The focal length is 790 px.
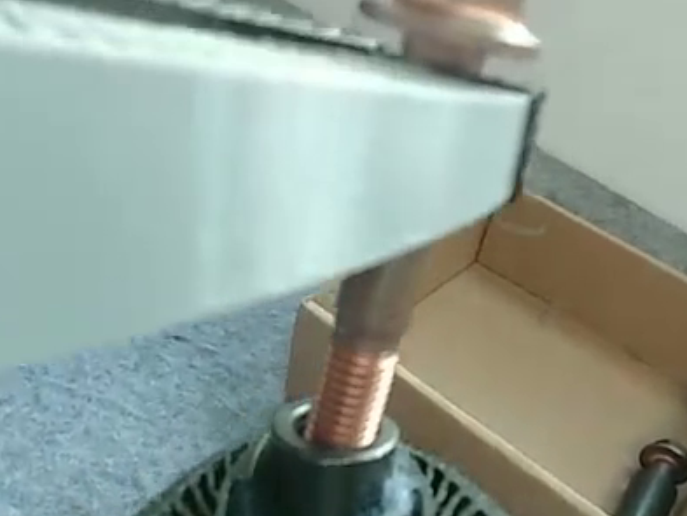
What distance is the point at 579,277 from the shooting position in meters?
0.369

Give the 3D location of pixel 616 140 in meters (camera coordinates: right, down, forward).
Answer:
(0.168, -0.072, 0.486)

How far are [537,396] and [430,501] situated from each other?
0.245m

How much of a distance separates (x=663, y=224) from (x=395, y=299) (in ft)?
1.387

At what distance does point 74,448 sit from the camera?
11.36 inches

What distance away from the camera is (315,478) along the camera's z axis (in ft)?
0.335

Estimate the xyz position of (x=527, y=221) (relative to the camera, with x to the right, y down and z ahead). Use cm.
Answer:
(8.8, -1.8, 37.6)

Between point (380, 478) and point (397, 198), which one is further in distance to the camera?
point (380, 478)

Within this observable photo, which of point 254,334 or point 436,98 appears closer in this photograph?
point 436,98

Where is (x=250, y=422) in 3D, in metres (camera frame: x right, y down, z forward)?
(-0.037, 0.065, 0.309)

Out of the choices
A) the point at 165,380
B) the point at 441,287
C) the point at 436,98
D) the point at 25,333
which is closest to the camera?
the point at 25,333

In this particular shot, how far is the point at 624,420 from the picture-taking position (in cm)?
33.3

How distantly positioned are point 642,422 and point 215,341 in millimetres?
188

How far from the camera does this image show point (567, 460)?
12.25 inches

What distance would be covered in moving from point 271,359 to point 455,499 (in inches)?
9.37

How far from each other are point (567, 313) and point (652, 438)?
7.7cm

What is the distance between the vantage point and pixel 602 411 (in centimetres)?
33.5

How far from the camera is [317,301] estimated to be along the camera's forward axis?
298 mm

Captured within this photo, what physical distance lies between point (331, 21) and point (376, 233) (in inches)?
22.89

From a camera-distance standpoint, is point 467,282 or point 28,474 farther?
point 467,282

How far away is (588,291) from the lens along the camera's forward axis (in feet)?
1.212

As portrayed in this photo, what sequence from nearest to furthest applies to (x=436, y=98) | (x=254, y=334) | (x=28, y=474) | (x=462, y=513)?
1. (x=436, y=98)
2. (x=462, y=513)
3. (x=28, y=474)
4. (x=254, y=334)

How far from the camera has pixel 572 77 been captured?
0.494 m
